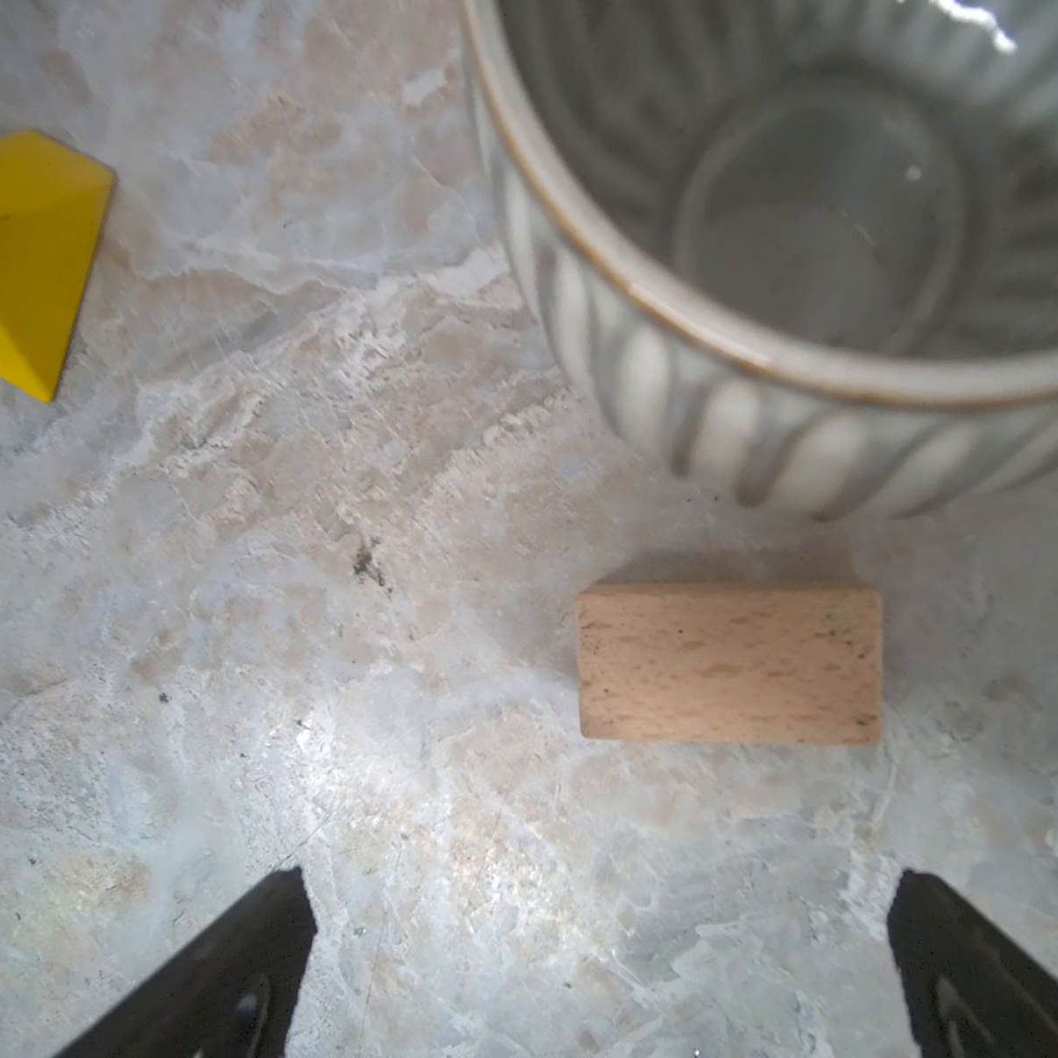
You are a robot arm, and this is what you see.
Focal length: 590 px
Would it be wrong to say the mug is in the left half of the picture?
Yes

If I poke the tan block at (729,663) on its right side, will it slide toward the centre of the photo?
Yes

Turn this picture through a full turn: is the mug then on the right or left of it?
Right

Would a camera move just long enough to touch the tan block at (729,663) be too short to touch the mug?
No

